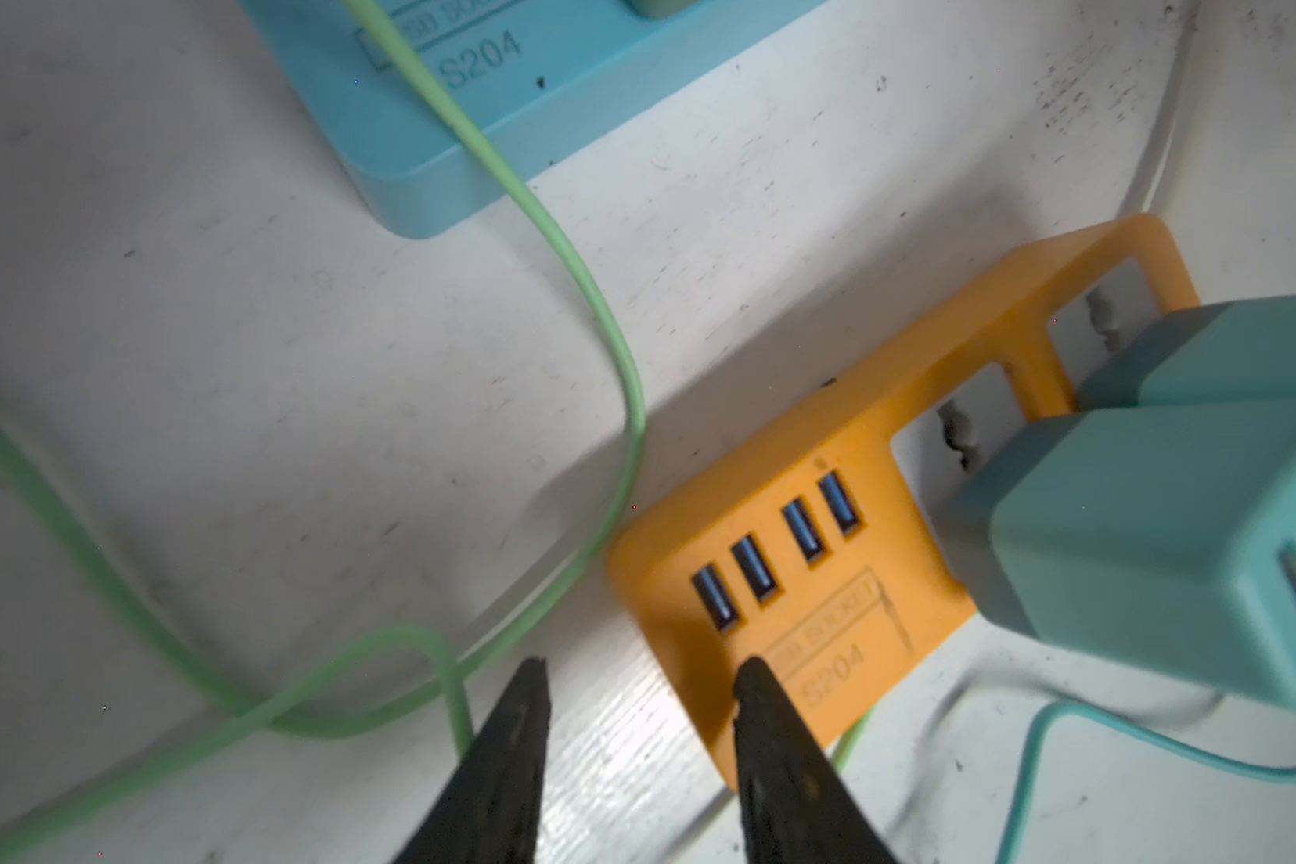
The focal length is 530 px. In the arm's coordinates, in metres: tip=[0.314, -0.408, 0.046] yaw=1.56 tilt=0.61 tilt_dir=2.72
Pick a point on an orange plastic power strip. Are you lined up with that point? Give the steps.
Orange plastic power strip: at (859, 611)
Where the gripper would land if lowered straight down: (607, 624)
Gap right in the picture ≈ 0.045 m
Gap up in the picture ≈ 0.008 m
Picture right, in the arm's axes = (cos(yaw), sin(yaw)) = (cos(1.56), sin(1.56)) = (0.011, 1.000)
Picture up, in the arm's axes = (-sin(yaw), cos(yaw)) = (-1.000, 0.011)
Move = gap right * picture right + gap up * picture up = 0.045 * (0.011, 1.000) + 0.008 * (-1.000, 0.011) = (-0.008, 0.045) m
Target = tip + move = (0.314, -0.408) + (-0.008, 0.045) = (0.306, -0.363) m
Distance to move = sqrt((-0.008)^2 + 0.045^2) = 0.046 m
Lined up (within 0.02 m)? 0.046 >= 0.02, so no
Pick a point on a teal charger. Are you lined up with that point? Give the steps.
Teal charger: at (1152, 536)
Where the gripper would land if lowered straight down: (607, 624)
Gap right in the picture ≈ 0.064 m
Gap up in the picture ≈ 0.028 m
Picture right, in the arm's axes = (cos(yaw), sin(yaw)) = (cos(1.56), sin(1.56)) = (0.011, 1.000)
Picture up, in the arm's axes = (-sin(yaw), cos(yaw)) = (-1.000, 0.011)
Move = gap right * picture right + gap up * picture up = 0.064 * (0.011, 1.000) + 0.028 * (-1.000, 0.011) = (-0.027, 0.064) m
Target = tip + move = (0.314, -0.408) + (-0.027, 0.064) = (0.287, -0.344) m
Distance to move = sqrt((-0.027)^2 + 0.064^2) = 0.069 m
Lined up (within 0.02 m)? 0.069 >= 0.02, so no
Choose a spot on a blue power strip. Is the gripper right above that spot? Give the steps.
Blue power strip: at (505, 1)
Where the gripper would land if lowered straight down: (607, 624)
Gap right in the picture ≈ -0.025 m
Gap up in the picture ≈ 0.115 m
Picture right, in the arm's axes = (cos(yaw), sin(yaw)) = (cos(1.56), sin(1.56)) = (0.011, 1.000)
Picture up, in the arm's axes = (-sin(yaw), cos(yaw)) = (-1.000, 0.011)
Move = gap right * picture right + gap up * picture up = -0.025 * (0.011, 1.000) + 0.115 * (-1.000, 0.011) = (-0.115, -0.024) m
Target = tip + move = (0.314, -0.408) + (-0.115, -0.024) = (0.199, -0.432) m
Distance to move = sqrt((-0.115)^2 + (-0.024)^2) = 0.117 m
Lined up (within 0.02 m)? 0.117 >= 0.02, so no
